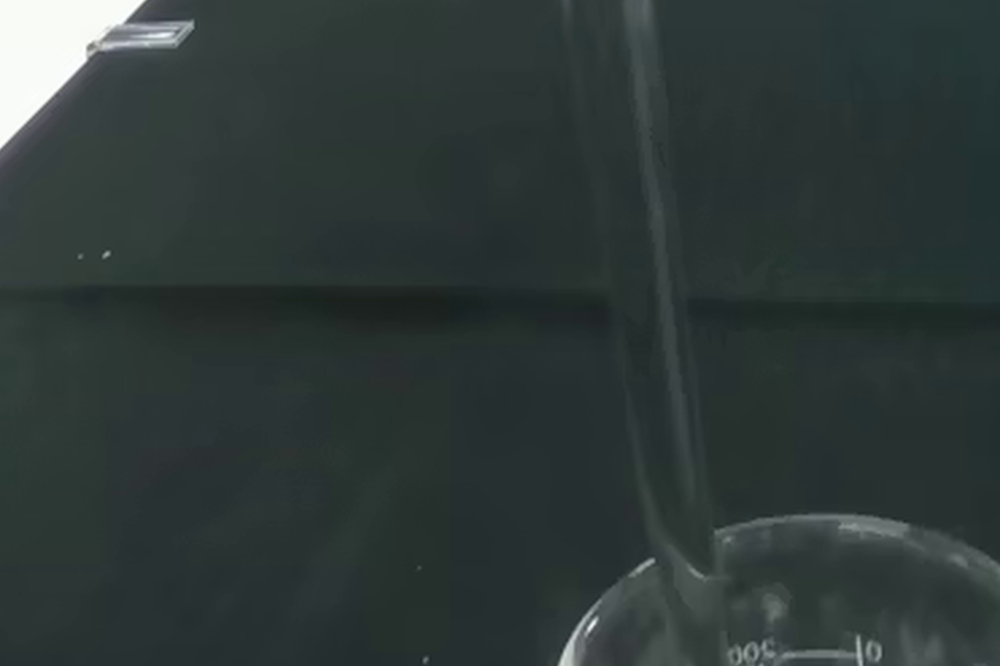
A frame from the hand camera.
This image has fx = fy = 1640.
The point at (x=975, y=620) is 8.9 cm above the table.
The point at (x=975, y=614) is 9.0 cm above the table.
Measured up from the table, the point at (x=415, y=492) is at 0.0 cm.
